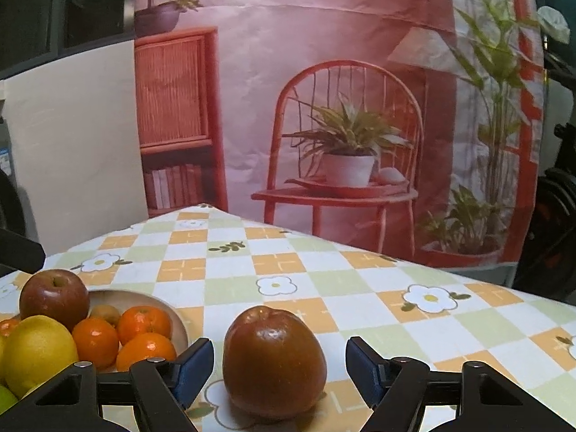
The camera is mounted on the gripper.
How wide should I open the fingers to get around the round reddish-brown apple at (273,359)? (Unit: m) Roughly is fine.

0.06

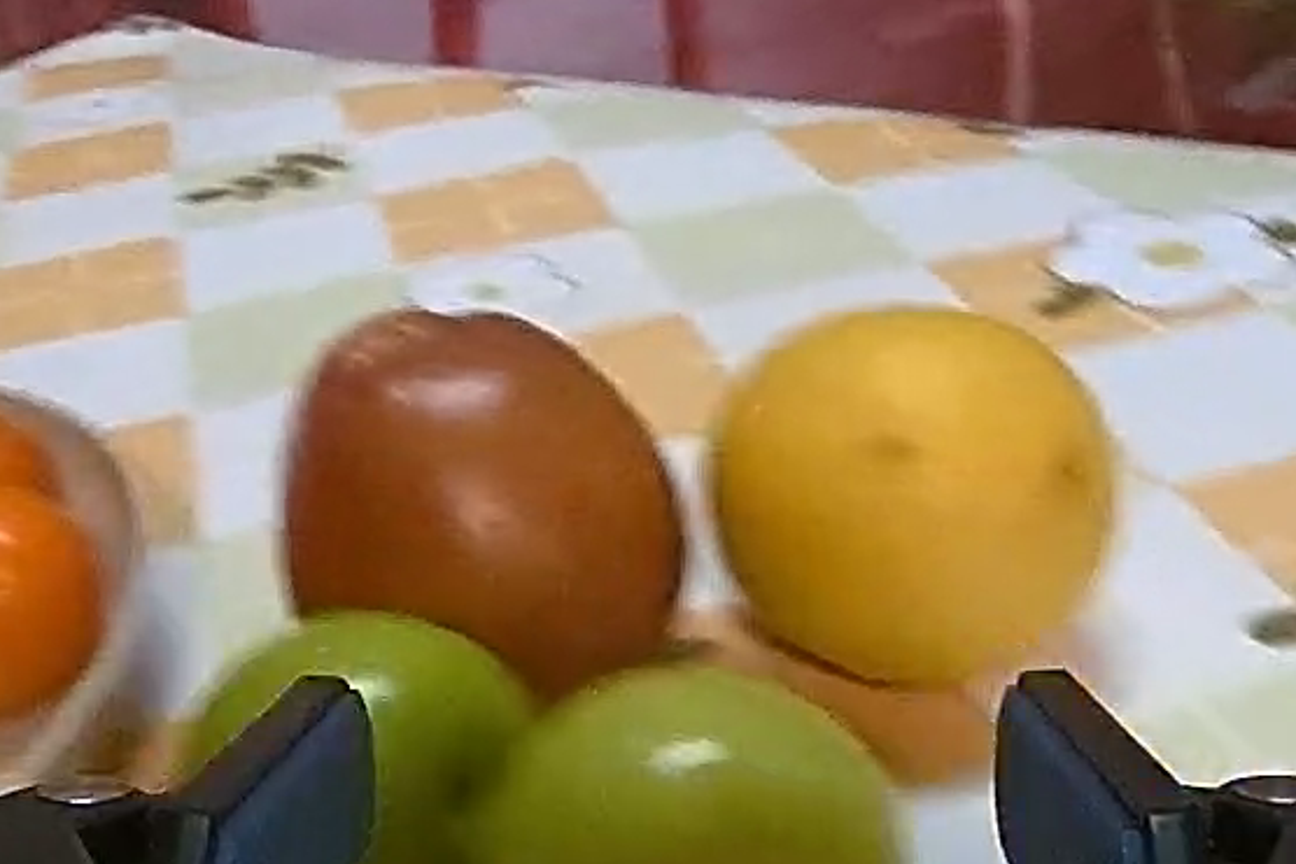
How wide should I open the fingers to get around the lemon at (912,476)? (Unit: m) Roughly is fine.

0.06

